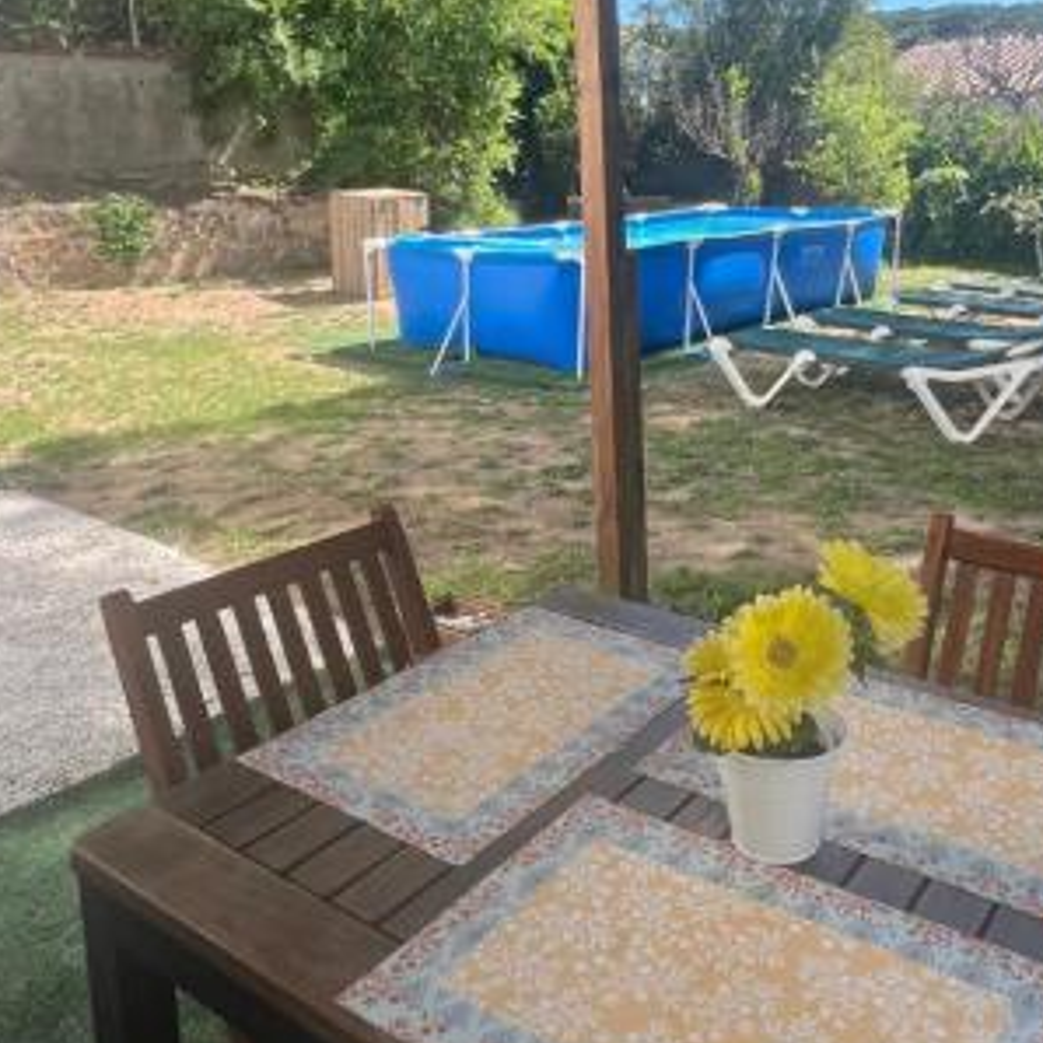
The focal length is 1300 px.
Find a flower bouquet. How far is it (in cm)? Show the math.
Pixel: (792, 691)
Opposite edges: (733, 841), (855, 547)
Size in the image = sqrt((855 - 733)^2 + (841 - 547)^2) = 318 px
Real size ≈ 23.3 cm
Depth = focal length * real size / size in the image = 1300 * 23.3 / 318 = 95.3 cm
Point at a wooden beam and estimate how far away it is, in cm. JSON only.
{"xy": [600, 183], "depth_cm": 231.6}
